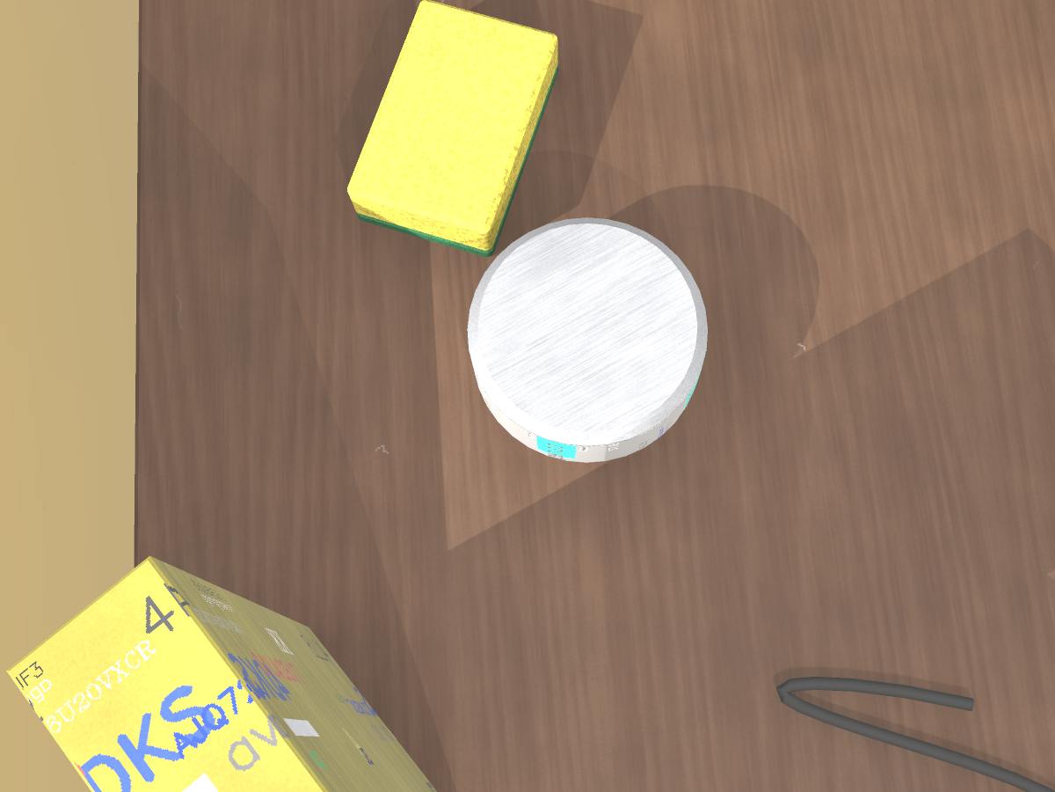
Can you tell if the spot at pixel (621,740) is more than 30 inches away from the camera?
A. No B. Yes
A
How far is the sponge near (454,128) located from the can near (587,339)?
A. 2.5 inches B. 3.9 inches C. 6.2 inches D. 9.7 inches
B
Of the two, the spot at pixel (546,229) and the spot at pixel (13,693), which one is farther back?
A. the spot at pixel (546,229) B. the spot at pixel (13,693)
B
